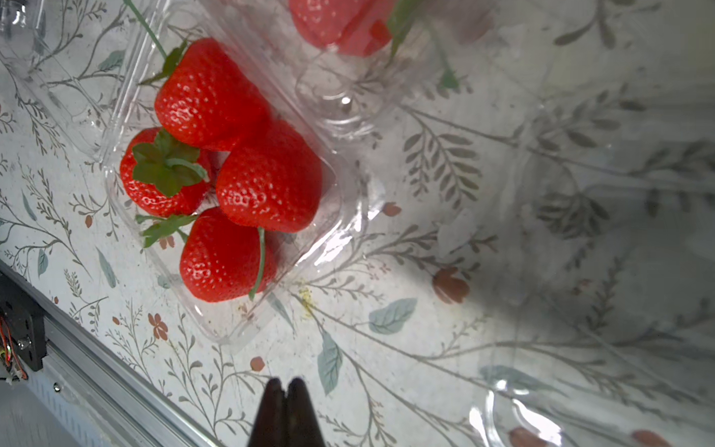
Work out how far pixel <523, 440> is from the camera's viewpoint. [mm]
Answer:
approximately 139 mm
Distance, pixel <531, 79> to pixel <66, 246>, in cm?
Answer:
approximately 30.2 cm
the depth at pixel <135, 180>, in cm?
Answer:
approximately 12.9 cm
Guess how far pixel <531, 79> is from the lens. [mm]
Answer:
approximately 110 mm
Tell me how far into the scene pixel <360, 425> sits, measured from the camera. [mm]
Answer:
approximately 164 mm
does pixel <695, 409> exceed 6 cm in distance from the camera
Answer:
yes
